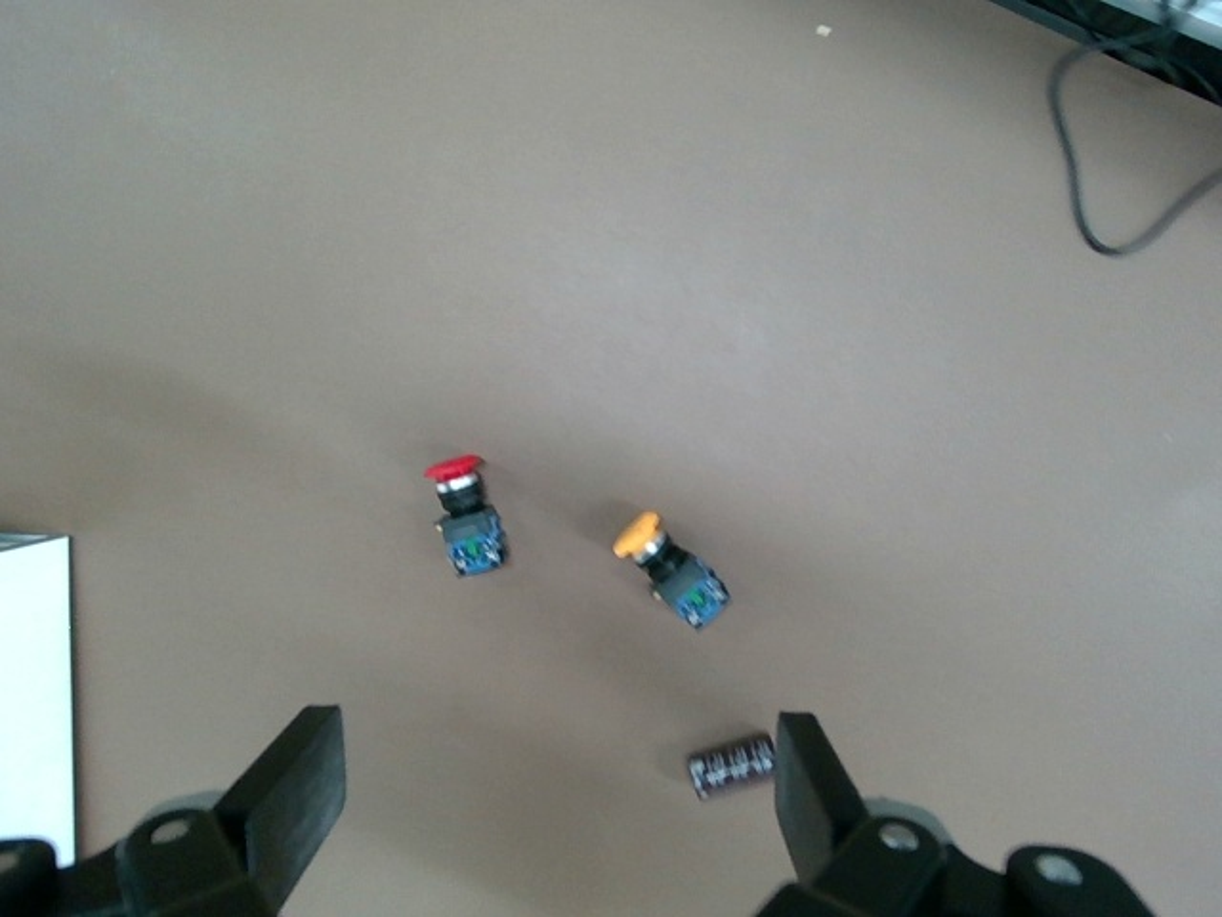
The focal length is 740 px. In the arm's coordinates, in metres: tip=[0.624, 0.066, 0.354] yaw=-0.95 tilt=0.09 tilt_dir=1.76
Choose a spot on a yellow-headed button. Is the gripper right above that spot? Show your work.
Yellow-headed button: at (642, 530)
Spot straight below the gripper: (635, 506)
Offset right in the image ≈ 0.005 m
Offset up in the image ≈ -0.012 m
Image right, in the arm's axes = (cos(yaw), sin(yaw)) = (cos(-0.95), sin(-0.95)) = (0.582, -0.813)
Image up, in the arm's axes = (-sin(yaw), cos(yaw)) = (0.813, 0.582)
Move = offset right × image right + offset up × image up = 0.005 × (0.582, -0.813) + (-0.012) × (0.813, 0.582) = (-0.007, -0.011) m
Goal = tip + move = (0.624, 0.066) + (-0.007, -0.011) = (0.617, 0.055) m
Length of the move = √((-0.007)² + (-0.011)²) = 0.013 m
Lined up (within 0.02 m)? 0.013 < 0.02, so yes
